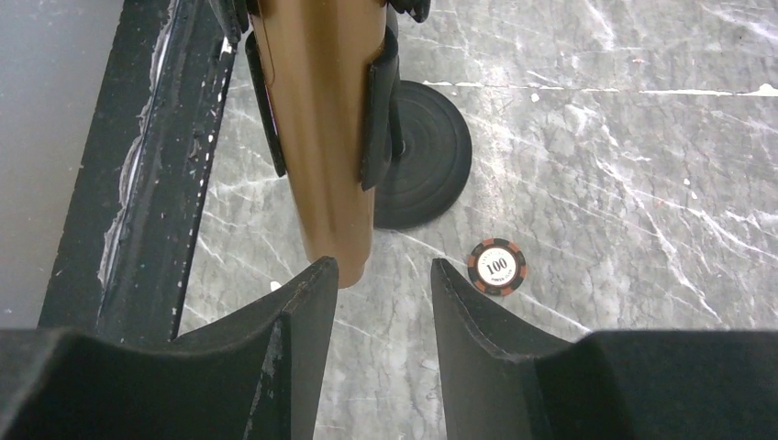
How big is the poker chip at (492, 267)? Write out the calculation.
Real span ≈ 4.0 cm
Edge pixels: (468, 267), (526, 267)
Span in pixels = 526 - 468 = 58 px
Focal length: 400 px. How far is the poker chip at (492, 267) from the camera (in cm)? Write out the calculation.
Depth = focal length · real span / span in pixels = 400 · 4.0 / 58 = 27.6 cm
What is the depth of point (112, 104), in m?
0.347
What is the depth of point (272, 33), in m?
0.110
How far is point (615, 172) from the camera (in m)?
0.285
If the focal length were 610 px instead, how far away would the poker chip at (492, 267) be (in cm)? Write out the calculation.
Depth = focal length · real span / span in pixels = 610 · 4.0 / 58 = 42.1 cm
